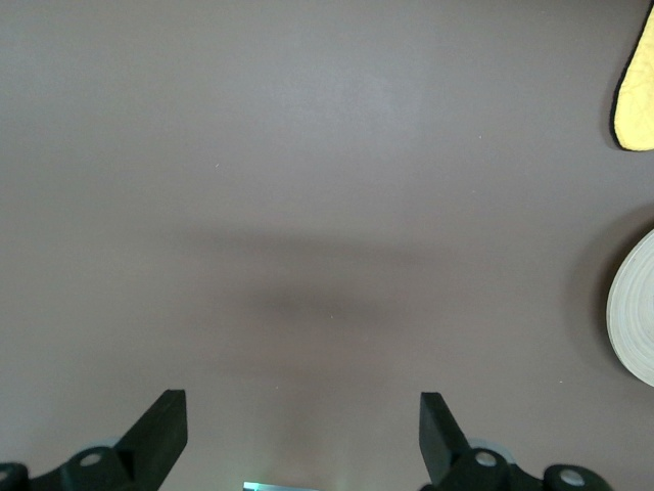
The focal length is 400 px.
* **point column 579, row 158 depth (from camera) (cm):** 56
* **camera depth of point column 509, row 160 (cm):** 56
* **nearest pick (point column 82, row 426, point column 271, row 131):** point column 271, row 131
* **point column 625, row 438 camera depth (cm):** 66
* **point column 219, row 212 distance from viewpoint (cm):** 58
